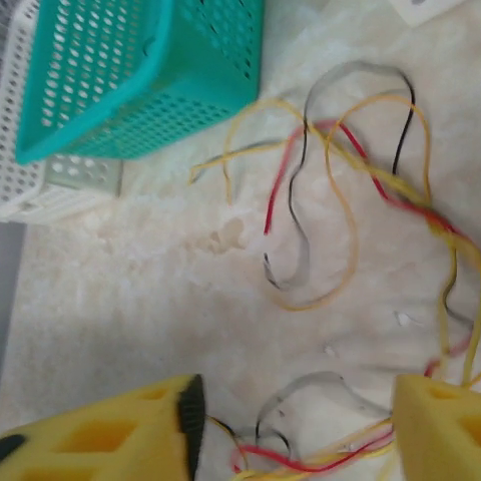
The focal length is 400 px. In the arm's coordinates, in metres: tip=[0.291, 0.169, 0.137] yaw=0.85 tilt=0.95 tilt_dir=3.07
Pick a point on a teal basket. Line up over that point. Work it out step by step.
Teal basket: at (109, 99)
Where the gripper would land: (468, 368)
Error right in the picture ≈ -0.167 m
Error up in the picture ≈ 0.162 m
Picture right, in the arm's axes = (cos(yaw), sin(yaw)) = (cos(0.85), sin(0.85)) = (0.660, 0.751)
Picture up, in the arm's axes = (-sin(yaw), cos(yaw)) = (-0.751, 0.660)
Move = error right × picture right + error up × picture up = -0.167 × (0.660, 0.751) + 0.162 × (-0.751, 0.660) = (-0.232, -0.018) m
Goal = tip + move = (0.291, 0.169) + (-0.232, -0.018) = (0.059, 0.151) m
Length of the move = √((-0.232)² + (-0.018)²) = 0.233 m
Already lined up (within 0.02 m)? 0.233 ≥ 0.02, so no
